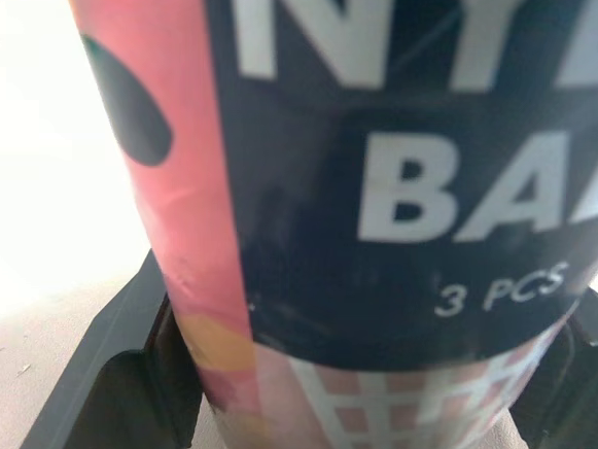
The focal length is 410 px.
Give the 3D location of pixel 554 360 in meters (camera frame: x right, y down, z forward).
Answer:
(0.039, 0.021, 0.061)

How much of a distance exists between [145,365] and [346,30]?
0.168ft

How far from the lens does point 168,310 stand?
0.209 ft

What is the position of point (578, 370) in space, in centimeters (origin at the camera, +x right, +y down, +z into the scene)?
(4.1, 2.1, 5.9)

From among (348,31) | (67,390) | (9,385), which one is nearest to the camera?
(348,31)

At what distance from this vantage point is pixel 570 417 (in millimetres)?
61

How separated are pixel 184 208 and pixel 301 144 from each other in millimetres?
18

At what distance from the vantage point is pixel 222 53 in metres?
0.037

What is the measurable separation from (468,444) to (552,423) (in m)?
0.013

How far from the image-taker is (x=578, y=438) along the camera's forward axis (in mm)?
61

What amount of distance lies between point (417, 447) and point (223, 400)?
0.030 meters

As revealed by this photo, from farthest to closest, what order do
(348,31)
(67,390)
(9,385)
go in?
1. (9,385)
2. (67,390)
3. (348,31)

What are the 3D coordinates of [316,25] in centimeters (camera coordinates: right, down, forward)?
(0.2, -1.7, 3.4)

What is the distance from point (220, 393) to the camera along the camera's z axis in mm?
61

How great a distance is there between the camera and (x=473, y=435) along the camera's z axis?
0.207 ft

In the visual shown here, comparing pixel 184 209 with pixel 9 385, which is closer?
pixel 184 209

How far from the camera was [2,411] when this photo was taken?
0.087 m

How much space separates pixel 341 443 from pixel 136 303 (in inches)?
1.46

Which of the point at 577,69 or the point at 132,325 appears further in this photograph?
the point at 132,325

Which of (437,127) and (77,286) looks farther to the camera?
(77,286)

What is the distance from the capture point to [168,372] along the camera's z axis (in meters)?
0.062

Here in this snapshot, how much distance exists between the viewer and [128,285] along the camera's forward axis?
6.5 centimetres
